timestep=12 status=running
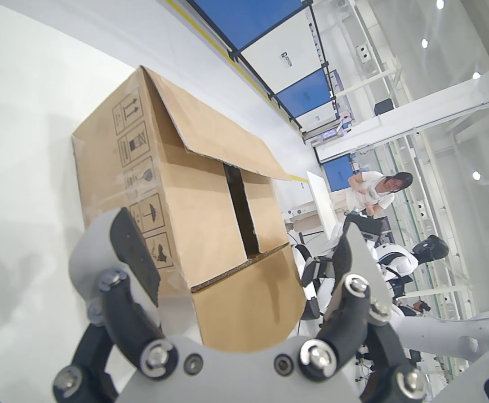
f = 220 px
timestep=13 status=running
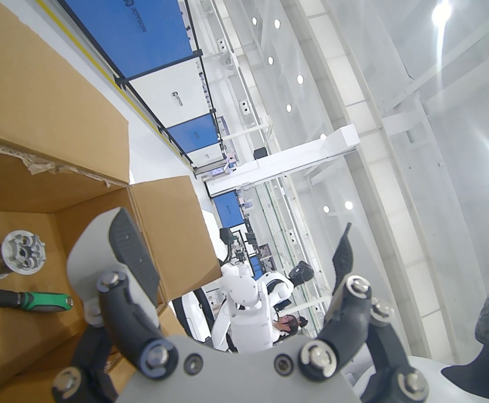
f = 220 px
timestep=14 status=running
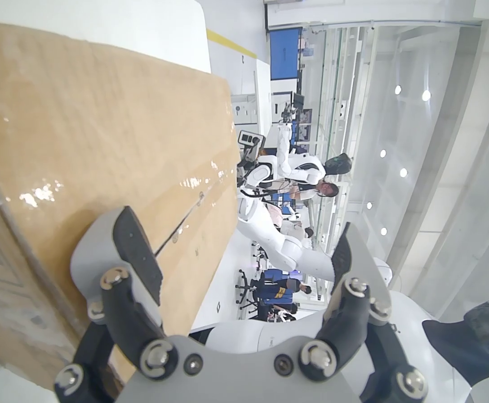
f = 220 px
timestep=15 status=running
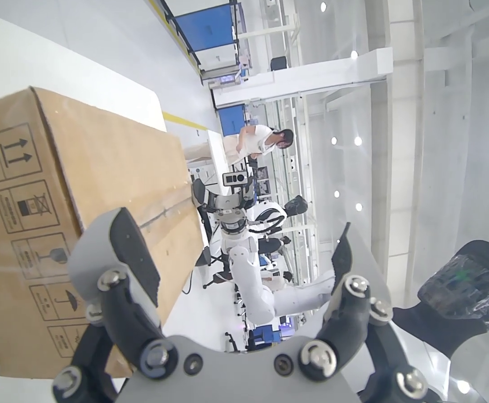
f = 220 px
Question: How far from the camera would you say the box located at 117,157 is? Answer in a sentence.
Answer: From the lens, the box located at 117,157 is about 0.21 metres away.

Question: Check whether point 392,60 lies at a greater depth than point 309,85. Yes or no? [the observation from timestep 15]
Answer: No.

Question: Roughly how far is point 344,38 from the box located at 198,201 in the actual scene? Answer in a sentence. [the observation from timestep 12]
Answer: The box located at 198,201 lies at a distance from point 344,38 of about 6.74 metres.

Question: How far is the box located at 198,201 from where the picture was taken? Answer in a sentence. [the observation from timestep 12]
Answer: The distance from the camera to the box located at 198,201 is 0.24 metres.

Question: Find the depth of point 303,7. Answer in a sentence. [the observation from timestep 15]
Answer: By my estimate, point 303,7 is 5.16 metres from the camera.

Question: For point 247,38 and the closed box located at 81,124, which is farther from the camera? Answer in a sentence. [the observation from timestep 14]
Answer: Checking point 247,38 against the closed box located at 81,124, the farther from the camera turns out to be point 247,38.

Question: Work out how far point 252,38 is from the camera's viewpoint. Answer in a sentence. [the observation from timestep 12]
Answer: The distance from the camera to point 252,38 comes out to 2.73 metres.

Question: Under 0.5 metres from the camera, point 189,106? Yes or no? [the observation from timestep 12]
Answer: Yes.

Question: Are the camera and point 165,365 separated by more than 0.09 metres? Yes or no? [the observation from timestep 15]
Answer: No.

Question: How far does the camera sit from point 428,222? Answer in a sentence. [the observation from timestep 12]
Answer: The photo places point 428,222 at a depth of 5.39 metres.

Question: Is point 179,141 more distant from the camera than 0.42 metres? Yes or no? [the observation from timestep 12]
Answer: No.

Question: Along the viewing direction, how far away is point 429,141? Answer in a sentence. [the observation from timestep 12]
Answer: Point 429,141 appears at a camera distance of 5.35 metres.

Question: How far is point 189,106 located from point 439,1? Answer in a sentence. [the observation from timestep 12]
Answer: Going straight from point 189,106 to point 439,1 covers 6.53 metres.

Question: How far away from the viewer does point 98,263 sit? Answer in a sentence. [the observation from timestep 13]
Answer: Along the camera's viewing axis, point 98,263 is 0.08 metres out.

